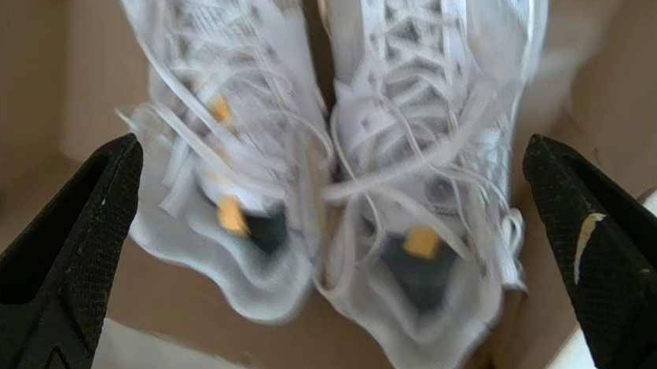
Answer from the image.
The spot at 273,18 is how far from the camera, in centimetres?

23.1 cm from the camera.

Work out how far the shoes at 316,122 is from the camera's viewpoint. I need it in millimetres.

Around 238 mm.

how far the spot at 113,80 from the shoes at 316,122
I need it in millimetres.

About 166 mm, straight-line.

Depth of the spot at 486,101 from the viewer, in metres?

The depth is 0.241 m.

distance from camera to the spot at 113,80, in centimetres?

Its depth is about 32.4 cm.

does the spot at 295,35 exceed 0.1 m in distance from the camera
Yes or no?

Yes

